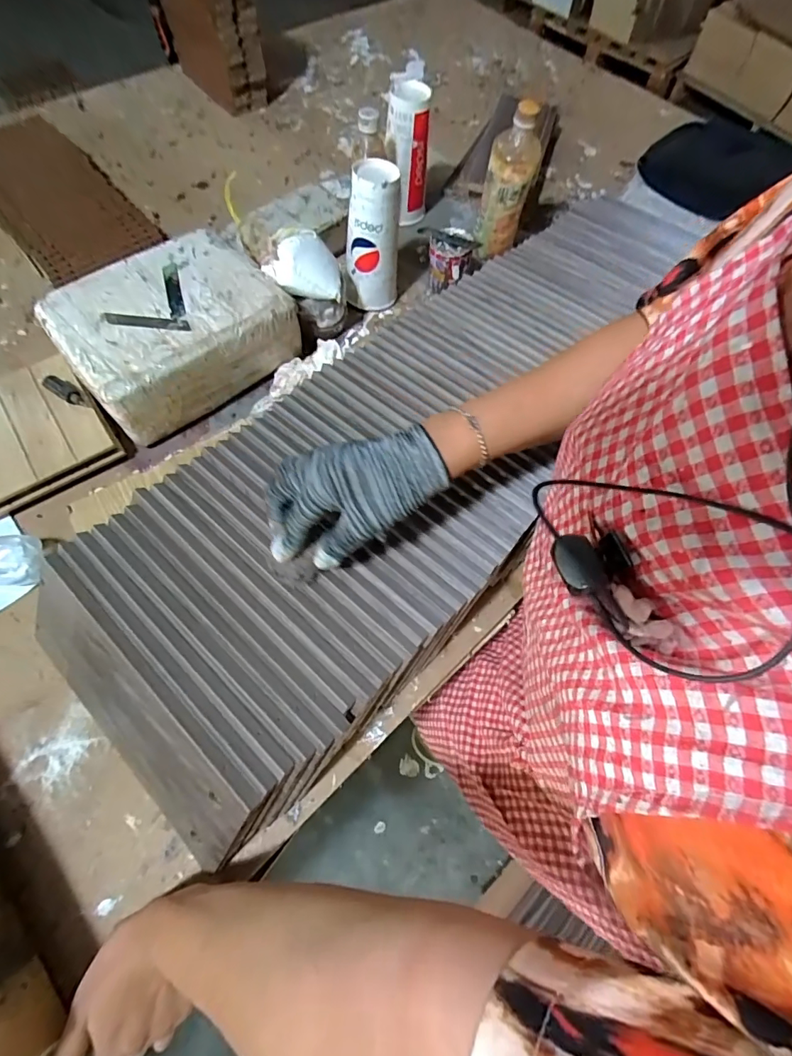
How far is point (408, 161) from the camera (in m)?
0.691
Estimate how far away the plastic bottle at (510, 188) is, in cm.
67.8
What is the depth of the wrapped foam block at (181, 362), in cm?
58.5
